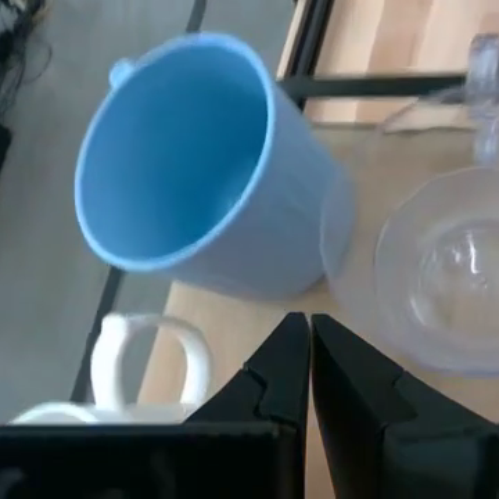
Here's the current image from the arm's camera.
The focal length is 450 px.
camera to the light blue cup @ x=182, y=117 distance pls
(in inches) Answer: Its depth is about 7.2in.
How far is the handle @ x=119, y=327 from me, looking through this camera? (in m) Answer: It's about 0.159m away.
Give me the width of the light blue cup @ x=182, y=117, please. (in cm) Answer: Looks like 9.6cm.
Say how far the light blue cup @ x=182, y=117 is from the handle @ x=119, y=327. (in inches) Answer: Straight line: 3.4in.
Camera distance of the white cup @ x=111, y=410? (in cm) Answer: The camera is 15.1cm from the white cup @ x=111, y=410.
